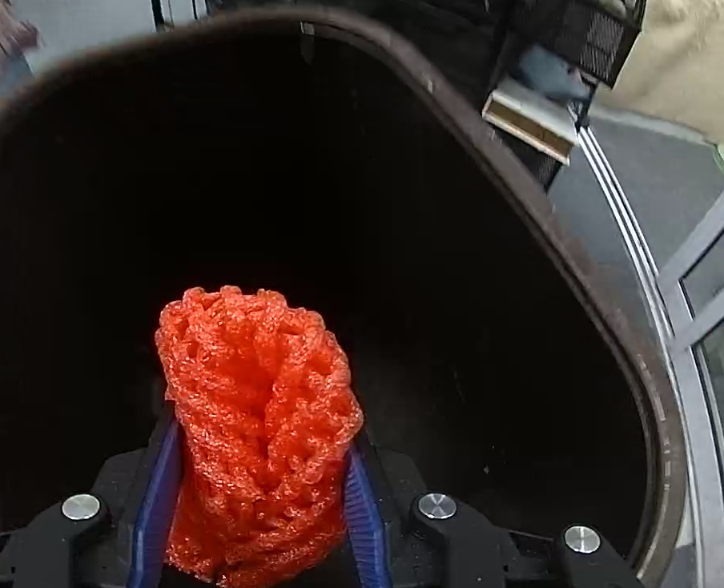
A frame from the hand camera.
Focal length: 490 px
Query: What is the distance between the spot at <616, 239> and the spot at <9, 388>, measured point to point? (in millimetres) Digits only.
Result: 1226
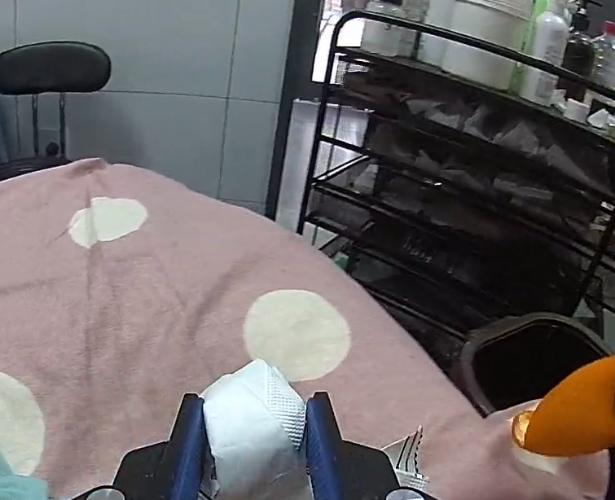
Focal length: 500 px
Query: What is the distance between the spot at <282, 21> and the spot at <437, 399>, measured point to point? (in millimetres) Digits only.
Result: 1137
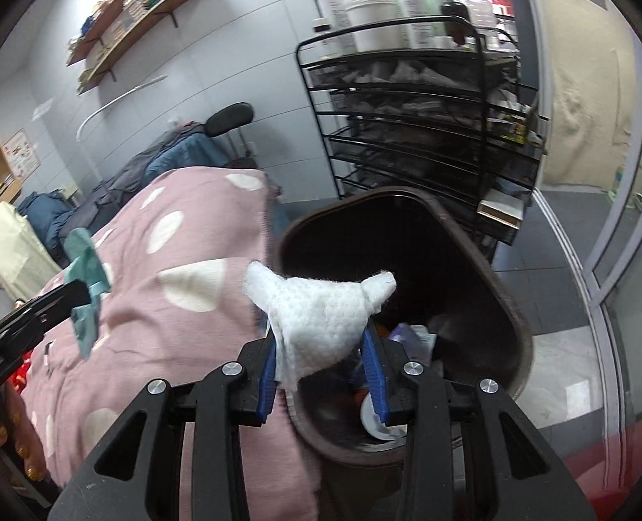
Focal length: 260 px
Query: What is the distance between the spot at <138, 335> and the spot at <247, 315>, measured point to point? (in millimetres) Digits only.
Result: 105
